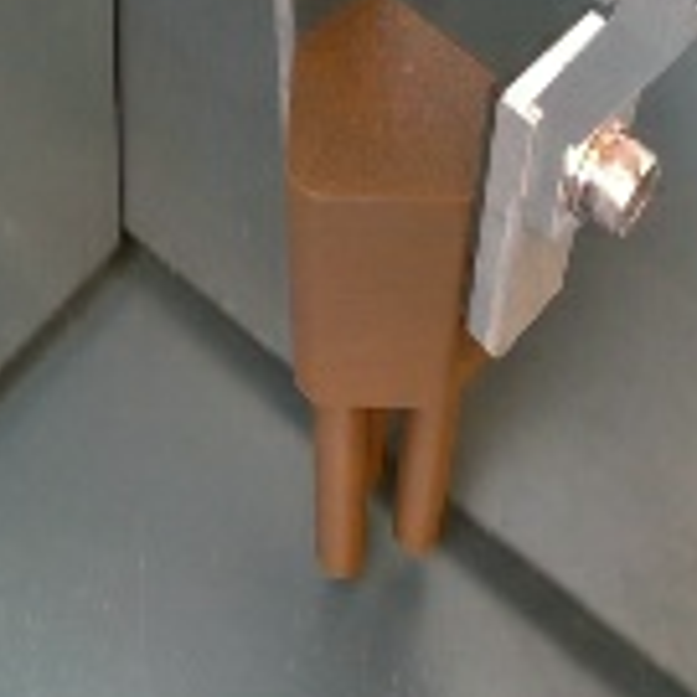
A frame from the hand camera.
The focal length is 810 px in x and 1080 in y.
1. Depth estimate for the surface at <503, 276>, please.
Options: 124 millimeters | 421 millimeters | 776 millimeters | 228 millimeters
124 millimeters
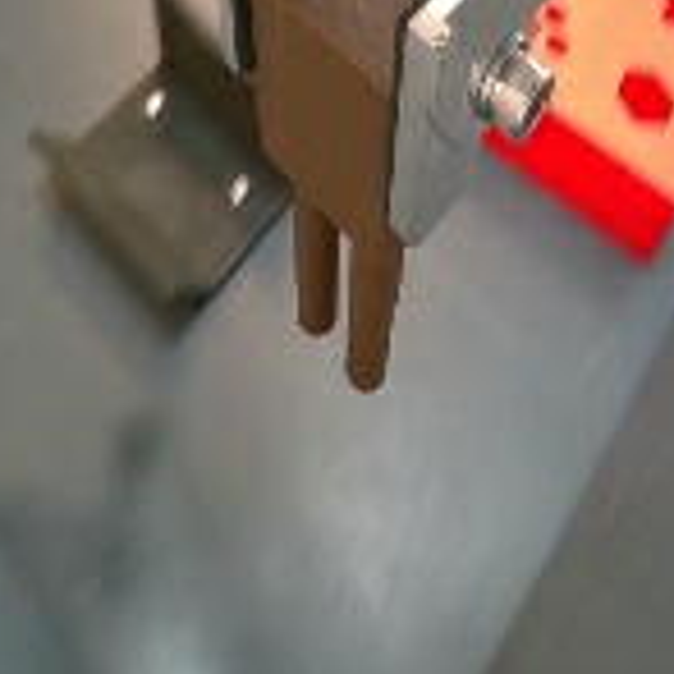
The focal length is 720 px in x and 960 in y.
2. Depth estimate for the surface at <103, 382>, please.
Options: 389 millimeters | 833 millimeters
389 millimeters
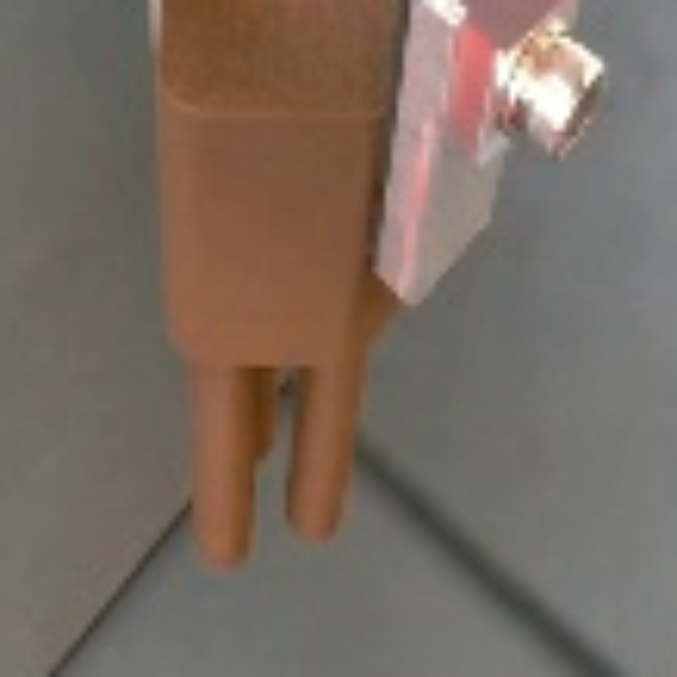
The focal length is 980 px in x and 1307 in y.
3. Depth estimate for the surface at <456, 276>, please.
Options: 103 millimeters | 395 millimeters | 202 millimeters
395 millimeters
